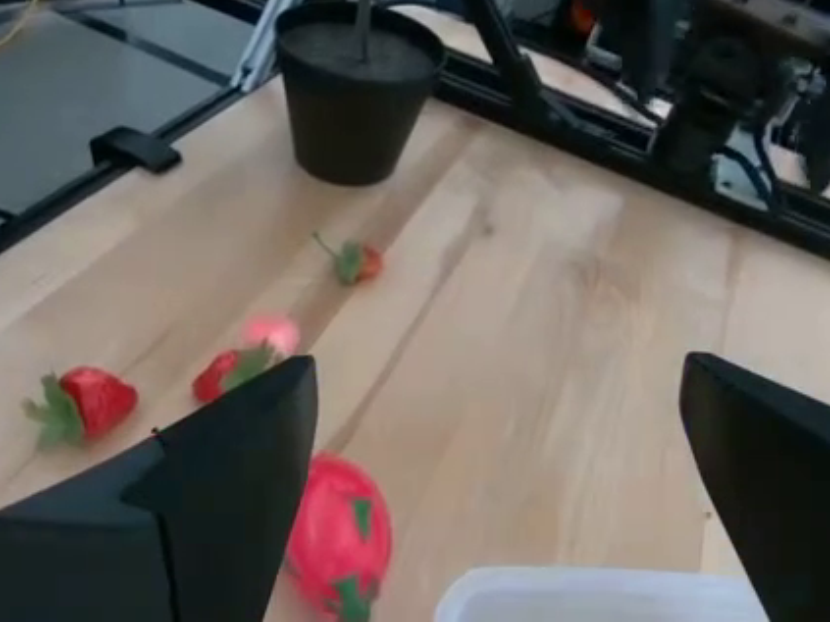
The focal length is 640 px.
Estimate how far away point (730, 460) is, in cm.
9.0
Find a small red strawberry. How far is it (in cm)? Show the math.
Pixel: (230, 367)
Endpoints: (193, 389), (270, 347)
Size in pixels = sqrt((270 - 193)^2 + (389 - 347)^2) = 88 px
Physical size: about 4.4 cm
Distance from the camera = focal length * physical size / size in pixels = 640 * 4.4 / 88 = 32.0 cm
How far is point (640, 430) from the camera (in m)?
0.364
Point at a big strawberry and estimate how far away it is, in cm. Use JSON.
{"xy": [340, 534], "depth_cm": 24.2}
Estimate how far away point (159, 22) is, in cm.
229.7
